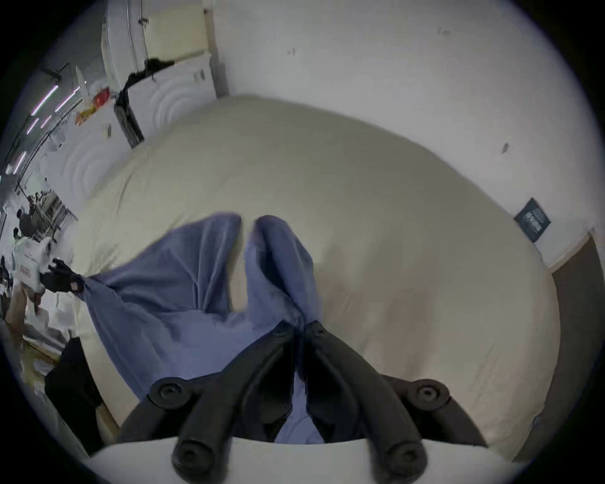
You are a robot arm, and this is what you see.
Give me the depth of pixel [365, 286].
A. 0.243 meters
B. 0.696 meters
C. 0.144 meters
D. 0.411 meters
A
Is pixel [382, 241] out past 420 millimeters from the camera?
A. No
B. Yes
A
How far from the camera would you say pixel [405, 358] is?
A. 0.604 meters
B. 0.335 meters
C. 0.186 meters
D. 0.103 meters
C
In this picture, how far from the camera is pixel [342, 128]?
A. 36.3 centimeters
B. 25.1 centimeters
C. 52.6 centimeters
C
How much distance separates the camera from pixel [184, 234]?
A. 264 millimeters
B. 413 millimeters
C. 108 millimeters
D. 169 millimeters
A
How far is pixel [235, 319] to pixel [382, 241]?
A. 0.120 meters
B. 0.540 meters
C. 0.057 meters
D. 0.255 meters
D
